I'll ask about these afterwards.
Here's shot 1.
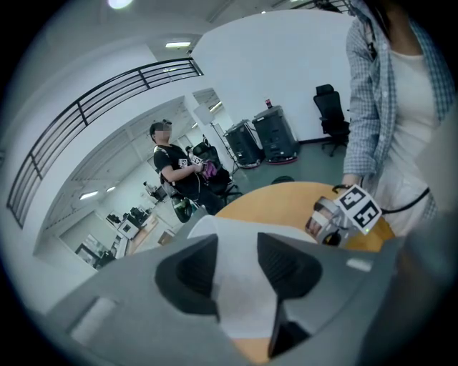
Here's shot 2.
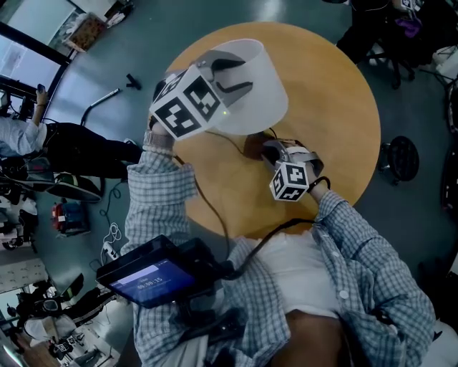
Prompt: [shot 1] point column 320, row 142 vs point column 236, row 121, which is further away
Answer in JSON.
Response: {"answer": "point column 236, row 121"}

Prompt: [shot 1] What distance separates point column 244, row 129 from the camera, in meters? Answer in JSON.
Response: {"answer_m": 2.14}

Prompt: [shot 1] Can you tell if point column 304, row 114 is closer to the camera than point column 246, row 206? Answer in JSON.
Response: {"answer": false}

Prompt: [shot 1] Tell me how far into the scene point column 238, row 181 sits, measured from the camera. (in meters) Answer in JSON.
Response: {"answer_m": 2.29}

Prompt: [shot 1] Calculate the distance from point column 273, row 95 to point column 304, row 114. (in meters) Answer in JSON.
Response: {"answer_m": 0.72}

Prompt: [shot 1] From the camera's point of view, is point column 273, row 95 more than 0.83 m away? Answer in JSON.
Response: {"answer": true}

